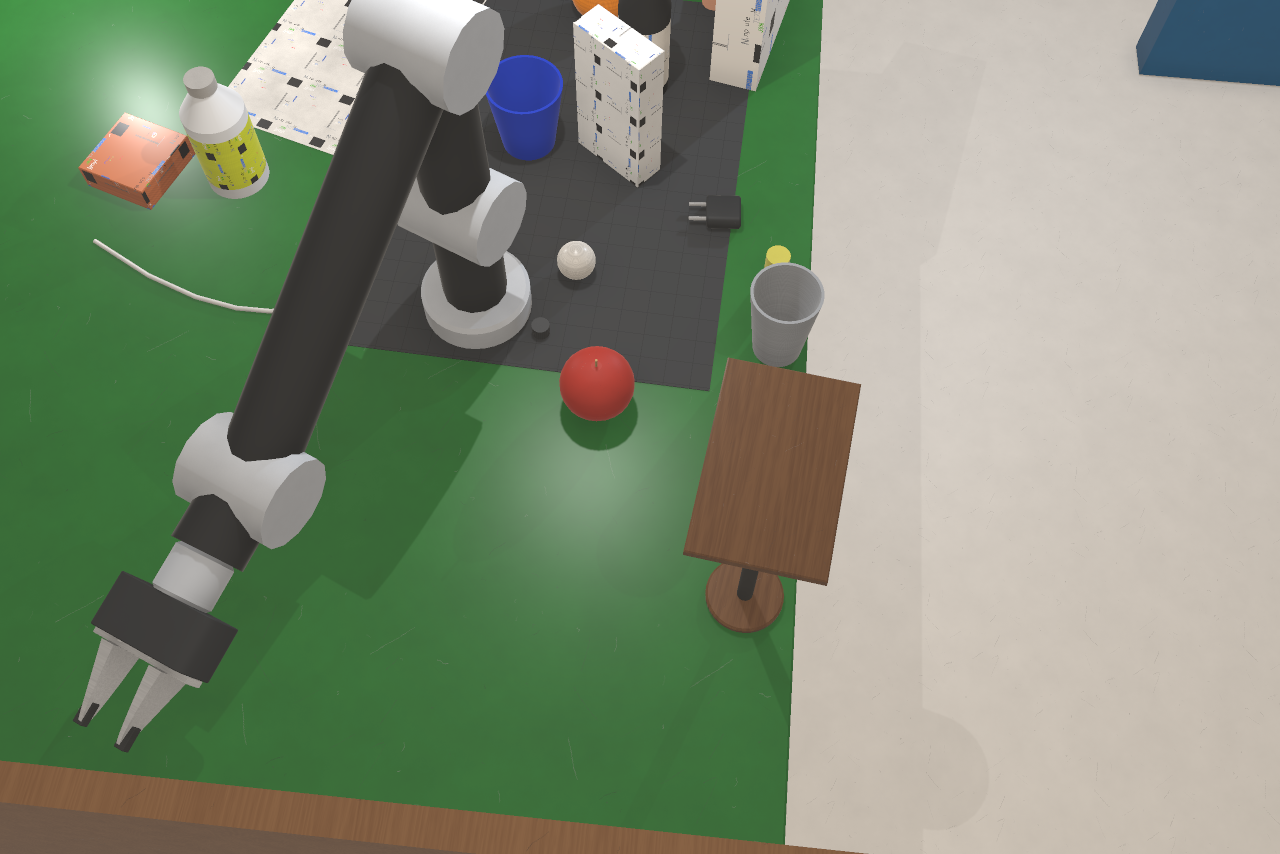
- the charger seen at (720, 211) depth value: 4 feet
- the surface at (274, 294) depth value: 4 feet
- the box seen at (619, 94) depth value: 4 feet
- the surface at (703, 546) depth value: 3 feet
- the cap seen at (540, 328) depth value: 4 feet
